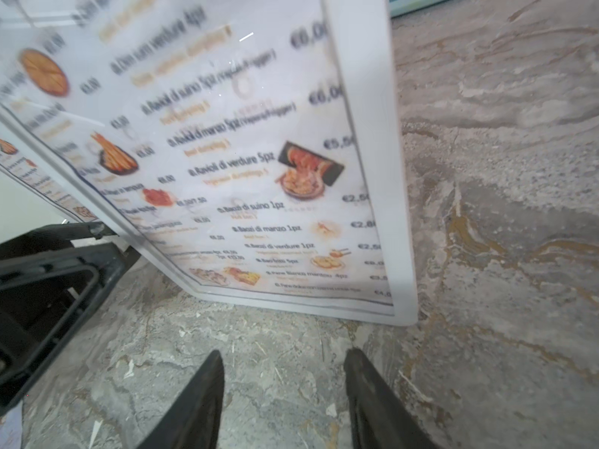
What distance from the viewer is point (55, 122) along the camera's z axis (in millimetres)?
98

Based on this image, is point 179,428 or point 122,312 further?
point 122,312

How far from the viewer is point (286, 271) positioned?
14.3 cm

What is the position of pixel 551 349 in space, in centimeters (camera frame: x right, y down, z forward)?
(11.1, 5.1, 11.6)

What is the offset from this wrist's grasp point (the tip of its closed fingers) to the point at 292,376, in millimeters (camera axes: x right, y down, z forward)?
(-1, 38, 60)

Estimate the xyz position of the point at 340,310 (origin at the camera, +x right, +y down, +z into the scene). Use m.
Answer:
(0.025, 0.049, 0.154)

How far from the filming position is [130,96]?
82 mm

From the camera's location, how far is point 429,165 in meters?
0.17

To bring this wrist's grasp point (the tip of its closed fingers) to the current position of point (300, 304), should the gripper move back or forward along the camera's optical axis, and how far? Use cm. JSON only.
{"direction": "forward", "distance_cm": 6.8}

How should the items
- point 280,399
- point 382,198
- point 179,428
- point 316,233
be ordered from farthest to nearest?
point 280,399 → point 316,233 → point 382,198 → point 179,428

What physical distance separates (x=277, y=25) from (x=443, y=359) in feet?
0.49

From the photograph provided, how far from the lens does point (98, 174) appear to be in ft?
0.37

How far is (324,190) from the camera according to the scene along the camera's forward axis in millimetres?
91

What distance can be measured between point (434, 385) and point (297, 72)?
5.63 inches

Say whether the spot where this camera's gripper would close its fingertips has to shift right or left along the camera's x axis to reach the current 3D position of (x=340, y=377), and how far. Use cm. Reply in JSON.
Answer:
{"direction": "right", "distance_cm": 2.7}

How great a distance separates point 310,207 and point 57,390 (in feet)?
1.08

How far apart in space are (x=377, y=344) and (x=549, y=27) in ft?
0.76

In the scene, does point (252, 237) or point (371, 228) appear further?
point (252, 237)

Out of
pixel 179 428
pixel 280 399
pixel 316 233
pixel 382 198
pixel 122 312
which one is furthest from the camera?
pixel 122 312

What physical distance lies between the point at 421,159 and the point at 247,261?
13.7 centimetres

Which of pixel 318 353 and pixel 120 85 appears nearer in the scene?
pixel 120 85

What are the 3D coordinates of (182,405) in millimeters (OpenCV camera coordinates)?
(-33, 48, 70)

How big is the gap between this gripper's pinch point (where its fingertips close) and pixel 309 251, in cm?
4.8

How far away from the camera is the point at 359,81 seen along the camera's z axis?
0.208 ft

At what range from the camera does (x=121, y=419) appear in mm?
197

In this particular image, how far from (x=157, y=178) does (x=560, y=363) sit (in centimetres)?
18.9

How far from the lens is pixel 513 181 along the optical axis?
15.0 cm
